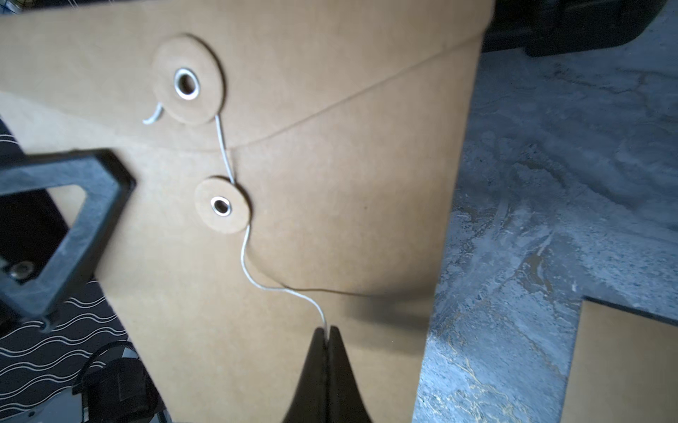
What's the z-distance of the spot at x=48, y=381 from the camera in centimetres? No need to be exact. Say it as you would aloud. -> fifty-one centimetres
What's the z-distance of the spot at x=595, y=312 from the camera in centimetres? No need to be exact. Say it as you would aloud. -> eighteen centimetres
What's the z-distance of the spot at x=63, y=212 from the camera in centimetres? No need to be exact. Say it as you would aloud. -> eleven centimetres
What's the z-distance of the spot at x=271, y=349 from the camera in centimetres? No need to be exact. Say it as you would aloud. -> twelve centimetres
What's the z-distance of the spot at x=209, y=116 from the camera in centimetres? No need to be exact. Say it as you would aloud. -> eight centimetres
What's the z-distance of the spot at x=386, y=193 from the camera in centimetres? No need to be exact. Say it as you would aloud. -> eight centimetres
